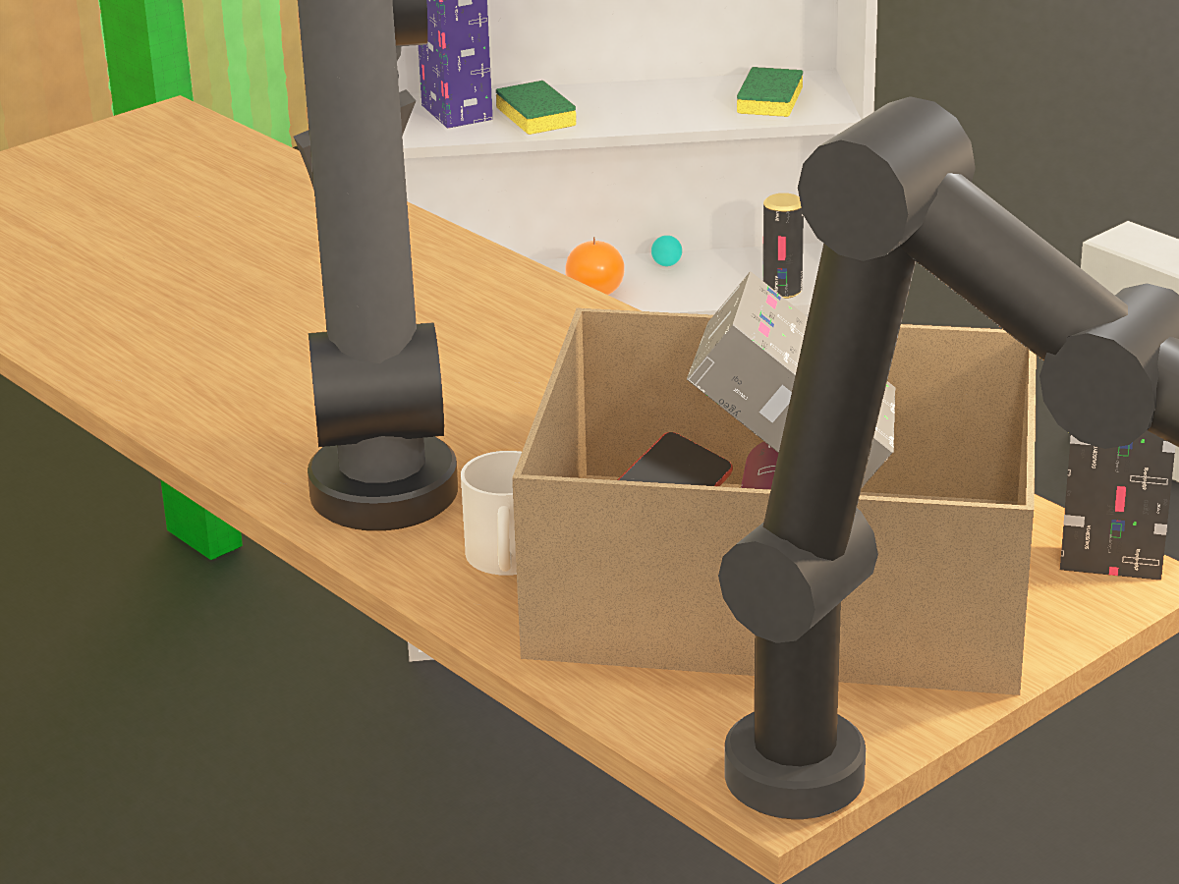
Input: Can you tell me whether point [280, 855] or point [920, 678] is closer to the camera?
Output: Point [920, 678]
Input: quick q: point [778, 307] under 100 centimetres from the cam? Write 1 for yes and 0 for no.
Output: 0
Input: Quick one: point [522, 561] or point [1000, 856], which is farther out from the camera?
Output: Point [1000, 856]
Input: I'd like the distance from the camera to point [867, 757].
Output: 187 centimetres
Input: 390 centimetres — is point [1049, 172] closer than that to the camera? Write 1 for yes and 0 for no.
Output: 0
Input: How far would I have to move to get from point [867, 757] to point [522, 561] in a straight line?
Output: 31 centimetres
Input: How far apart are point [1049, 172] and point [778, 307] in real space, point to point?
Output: 303 centimetres
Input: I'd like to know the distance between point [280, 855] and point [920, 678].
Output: 138 centimetres
